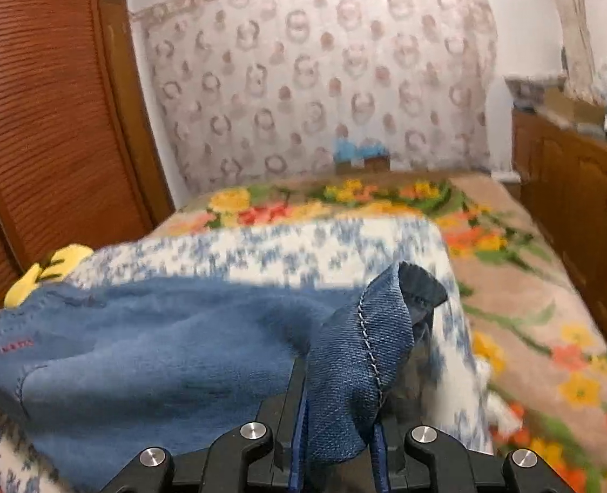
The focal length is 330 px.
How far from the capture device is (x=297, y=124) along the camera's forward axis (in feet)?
6.88

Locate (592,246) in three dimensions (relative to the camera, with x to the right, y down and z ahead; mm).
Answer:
(1216, -39, 1025)

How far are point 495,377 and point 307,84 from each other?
1.98 metres

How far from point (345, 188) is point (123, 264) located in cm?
104.7

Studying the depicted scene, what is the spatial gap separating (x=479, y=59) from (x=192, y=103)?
1.91 metres

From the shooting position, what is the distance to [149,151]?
221.6cm

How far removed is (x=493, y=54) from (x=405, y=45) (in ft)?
1.85

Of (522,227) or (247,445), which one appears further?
(522,227)

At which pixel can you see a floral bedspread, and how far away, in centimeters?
(533, 313), 57.5 centimeters

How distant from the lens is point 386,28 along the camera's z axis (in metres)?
1.69

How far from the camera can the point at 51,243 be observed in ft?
3.06

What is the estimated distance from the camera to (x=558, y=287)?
62.9 cm

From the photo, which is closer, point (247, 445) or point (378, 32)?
point (247, 445)

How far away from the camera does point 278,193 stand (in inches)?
58.70

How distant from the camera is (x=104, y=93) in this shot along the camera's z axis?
1.18m

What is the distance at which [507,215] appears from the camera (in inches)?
38.48

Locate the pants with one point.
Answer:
(156, 345)

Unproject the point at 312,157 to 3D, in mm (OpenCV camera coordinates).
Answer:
(56, -598, 2182)

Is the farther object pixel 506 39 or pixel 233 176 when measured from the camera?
pixel 233 176
